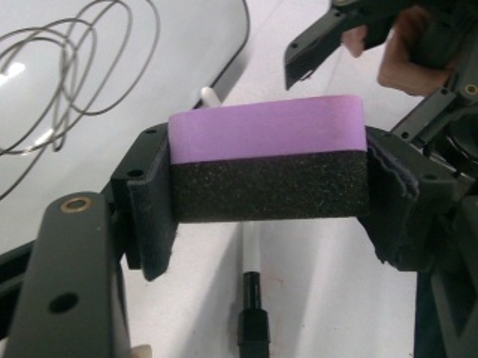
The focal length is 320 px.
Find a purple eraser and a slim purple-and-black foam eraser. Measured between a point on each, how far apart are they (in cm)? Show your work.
Purple eraser: pixel (303, 126), depth ≈ 9.1 cm
Slim purple-and-black foam eraser: pixel (268, 158), depth ≈ 9.2 cm
Difference across the image ≈ 1.4 cm
Depth difference = 9.2 - 9.1 = 0.1 cm
Total distance = √(difference across the image² + depth difference²) = √(1.4² + 0.1²) = 1.4 cm
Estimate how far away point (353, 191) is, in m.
0.092
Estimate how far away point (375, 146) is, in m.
0.096
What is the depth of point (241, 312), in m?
0.178
